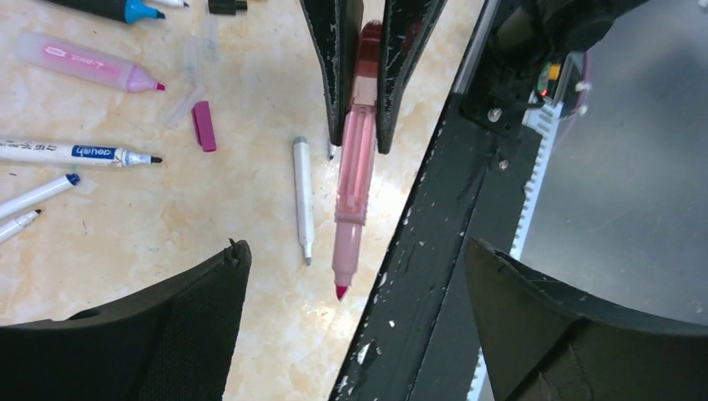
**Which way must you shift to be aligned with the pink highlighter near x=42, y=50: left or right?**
left

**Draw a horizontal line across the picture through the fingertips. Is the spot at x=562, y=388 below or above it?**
below

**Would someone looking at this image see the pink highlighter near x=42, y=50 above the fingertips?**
yes

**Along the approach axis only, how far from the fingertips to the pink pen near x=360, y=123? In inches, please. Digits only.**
1.4

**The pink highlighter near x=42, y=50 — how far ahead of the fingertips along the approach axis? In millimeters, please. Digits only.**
180

